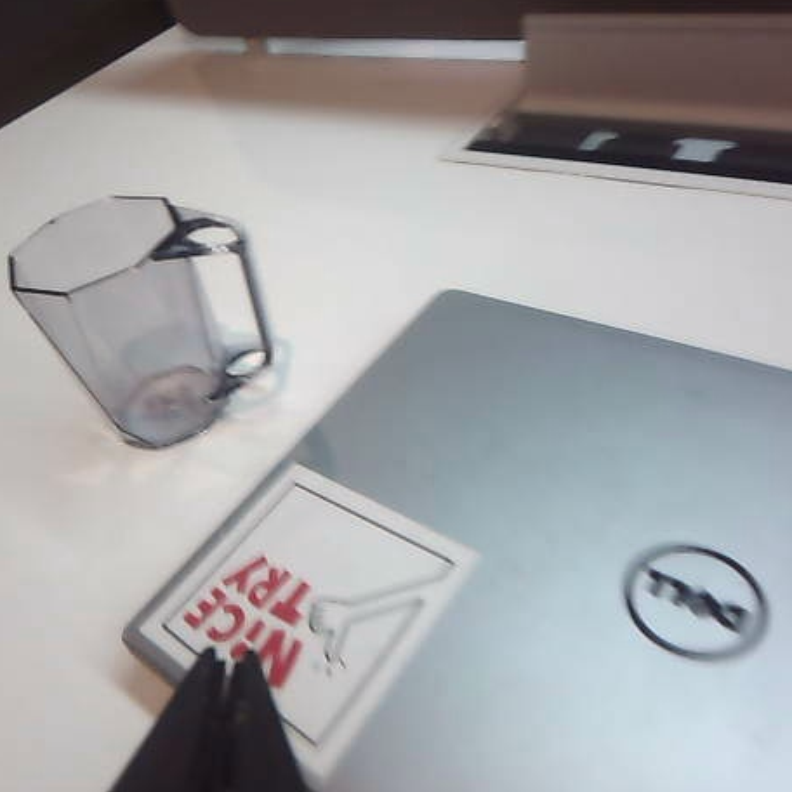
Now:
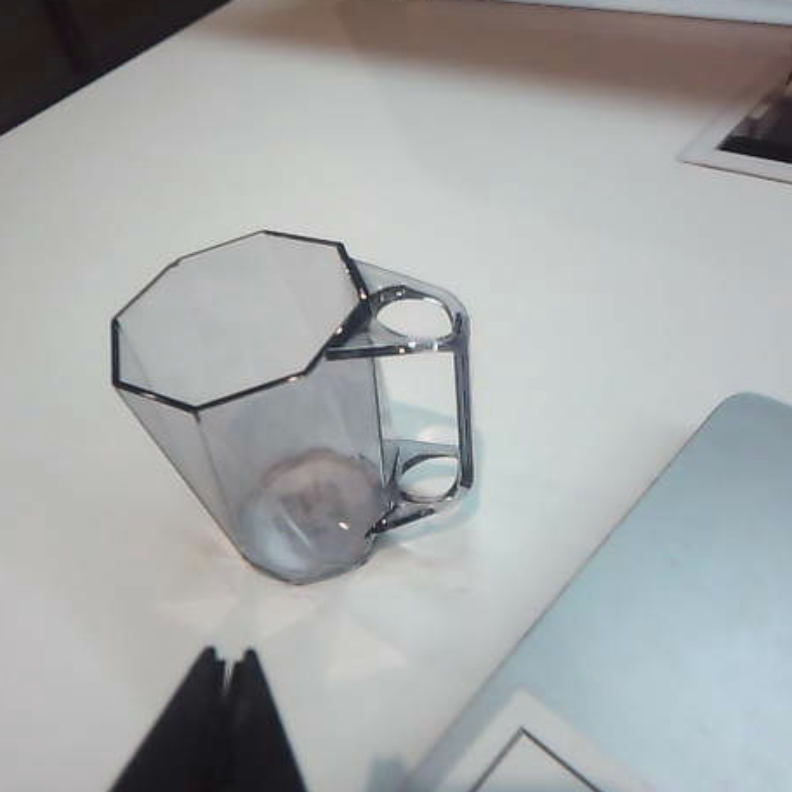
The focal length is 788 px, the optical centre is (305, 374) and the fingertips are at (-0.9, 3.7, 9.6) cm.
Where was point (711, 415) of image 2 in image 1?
[426, 305]
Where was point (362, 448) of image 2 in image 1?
[197, 346]
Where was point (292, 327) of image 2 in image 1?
[130, 246]
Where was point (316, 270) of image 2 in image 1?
[146, 213]
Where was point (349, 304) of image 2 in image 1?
[168, 228]
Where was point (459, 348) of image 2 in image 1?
[242, 253]
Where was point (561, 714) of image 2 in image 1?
[319, 471]
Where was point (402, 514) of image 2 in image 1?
[228, 386]
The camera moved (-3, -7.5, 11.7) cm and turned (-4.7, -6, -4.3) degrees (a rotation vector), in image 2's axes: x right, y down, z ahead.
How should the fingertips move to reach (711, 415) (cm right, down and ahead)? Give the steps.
Match in image 1: (426, 305)
Lens distortion: small
Without the rotation = (426, 305) rotated by (4.7, 6, 4.3) degrees = (521, 250)
Parallax in x = 521 − 711 = -190 px
Pixels from centre = 521 − 305 = 216 px
Depth = (focal length × move right − pixels from centre × move ahead) / parallax = (788 × (-3) − 216 × 11.7) / (-190) = (-2364 − 2527.2) / (-190) = -4891.2 / (-190) = 25.7 cm
Right of the camera = (x − centre x) × depth / focal length = (711 − 305) × 25.7 / 788 = 13.2 cm
Down from the camera = (y − centre y) × depth / focal length = (415 − 374) × 25.7 / 788 = 1.3 cm
Offset = (right, down, depth) − fingertips = (13.2, 1.3, 25.7) − (-0.9, 3.7, 9.6) = (14.1, -2.4, 16.1) cm
Between the fingers? no
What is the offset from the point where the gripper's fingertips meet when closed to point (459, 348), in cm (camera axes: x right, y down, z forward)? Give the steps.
Match in image 1: (242, 253)
Lens distortion: small
Without the rotation = (242, 253) rotated by (4.7, 6, 4.3) degrees = (336, 185)
Parallax in y = 185 − 348 = -163 px
Pixels from centre = 185 − 374 = -189 px
Depth = (focal length × move down − pixels from centre × move ahead) / parallax = (788 × (-7.5) − (-189) × 11.7) / (-163) = (-5910 − (-2211.3)) / (-163) = -3698.7 / (-163) = 22.7 cm
Right of the camera = (x − centre x) × depth / focal length = (459 − 305) × 22.7 / 788 = 4.4 cm
Down from the camera = (y − centre y) × depth / focal length = (348 − 374) × 22.7 / 788 = -0.7 cm
Offset = (right, down, depth) − fingertips = (4.4, -0.7, 22.7) − (-0.9, 3.7, 9.6) = (5.3, -4.4, 13.1) cm
Between the fingers? no
